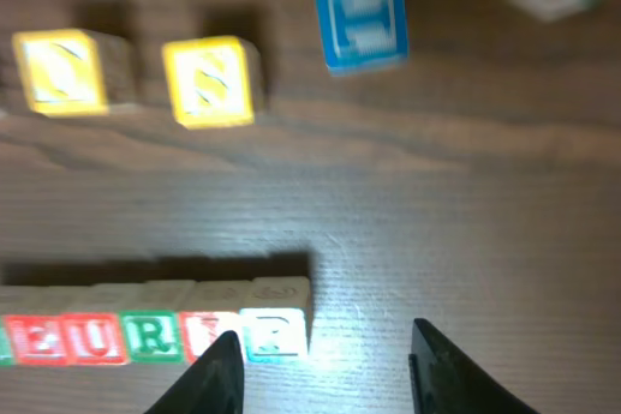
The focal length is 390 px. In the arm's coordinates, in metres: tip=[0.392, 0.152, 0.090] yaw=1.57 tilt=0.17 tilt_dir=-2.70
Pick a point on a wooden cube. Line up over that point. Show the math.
Wooden cube: pixel (276, 312)
Where the gripper would land: (331, 228)
Offset right in the image ≈ -0.023 m
Offset up in the image ≈ -0.032 m
Image right, in the arm's axes = (cos(yaw), sin(yaw)) = (cos(1.57), sin(1.57)) = (0.001, 1.000)
Image up, in the arm's axes = (-sin(yaw), cos(yaw)) = (-1.000, 0.001)
Move = offset right * image right + offset up * image up = -0.023 * (0.001, 1.000) + (-0.032) * (-1.000, 0.001) = (0.032, -0.023) m
New position = tip + move = (0.392, 0.152) + (0.032, -0.023) = (0.424, 0.129) m
Length of the move = sqrt(0.032^2 + (-0.023)^2) = 0.039 m
Lined up before the move (within 0.02 m)? 0.039 >= 0.02, so no
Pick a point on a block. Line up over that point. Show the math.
Block: pixel (213, 64)
Where the gripper would land: (331, 228)
Offset right in the image ≈ -0.044 m
Offset up in the image ≈ 0.074 m
Image right, in the arm's axes = (cos(yaw), sin(yaw)) = (cos(1.57), sin(1.57)) = (0.001, 1.000)
Image up, in the arm's axes = (-sin(yaw), cos(yaw)) = (-1.000, 0.001)
Move = offset right * image right + offset up * image up = -0.044 * (0.001, 1.000) + 0.074 * (-1.000, 0.001) = (-0.074, -0.044) m
New position = tip + move = (0.392, 0.152) + (-0.074, -0.044) = (0.318, 0.108) m
Length of the move = sqrt((-0.074)^2 + (-0.044)^2) = 0.086 m
Lined up before the move (within 0.02 m)? 0.086 >= 0.02, so no
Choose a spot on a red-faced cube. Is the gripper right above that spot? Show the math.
Red-faced cube: pixel (213, 304)
Where the gripper would land: (331, 228)
Offset right in the image ≈ -0.055 m
Offset up in the image ≈ -0.033 m
Image right, in the arm's axes = (cos(yaw), sin(yaw)) = (cos(1.57), sin(1.57)) = (0.001, 1.000)
Image up, in the arm's axes = (-sin(yaw), cos(yaw)) = (-1.000, 0.001)
Move = offset right * image right + offset up * image up = -0.055 * (0.001, 1.000) + (-0.033) * (-1.000, 0.001) = (0.033, -0.055) m
New position = tip + move = (0.392, 0.152) + (0.033, -0.055) = (0.425, 0.097) m
Length of the move = sqrt(0.033^2 + (-0.055)^2) = 0.064 m
Lined up (within 0.02 m)? 0.064 >= 0.02, so no
